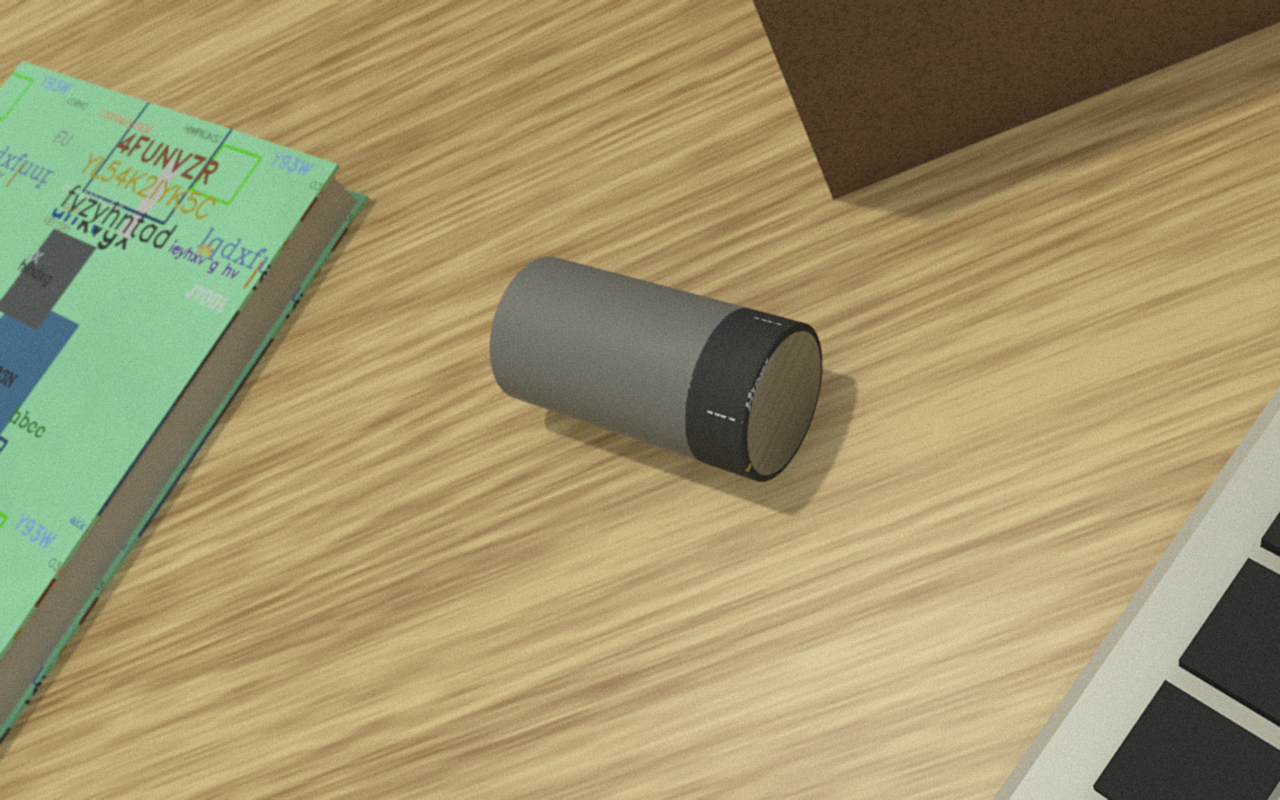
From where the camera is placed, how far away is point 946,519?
0.19m

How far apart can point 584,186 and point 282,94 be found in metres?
0.09

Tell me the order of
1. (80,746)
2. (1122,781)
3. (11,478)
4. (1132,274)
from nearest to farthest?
(1122,781)
(1132,274)
(80,746)
(11,478)

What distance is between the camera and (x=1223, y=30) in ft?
0.69

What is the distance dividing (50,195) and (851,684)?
0.720 ft

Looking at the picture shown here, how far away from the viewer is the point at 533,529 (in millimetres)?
219

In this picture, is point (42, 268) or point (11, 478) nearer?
point (11, 478)

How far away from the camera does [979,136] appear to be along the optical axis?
220mm

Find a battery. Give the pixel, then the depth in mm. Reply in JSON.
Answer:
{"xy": [658, 365], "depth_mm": 194}

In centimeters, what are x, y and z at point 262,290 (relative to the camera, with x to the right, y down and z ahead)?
(-7.8, -2.3, 25.8)

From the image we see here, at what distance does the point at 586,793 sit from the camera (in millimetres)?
194

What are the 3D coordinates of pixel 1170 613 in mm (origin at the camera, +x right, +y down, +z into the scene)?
(68, 27, 161)

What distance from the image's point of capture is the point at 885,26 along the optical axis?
7.65 inches

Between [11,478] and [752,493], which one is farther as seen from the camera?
[11,478]

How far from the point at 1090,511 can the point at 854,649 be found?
0.132 feet

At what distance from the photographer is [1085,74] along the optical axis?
0.21m

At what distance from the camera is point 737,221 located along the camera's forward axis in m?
0.23

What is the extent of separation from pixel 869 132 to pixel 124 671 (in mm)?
169
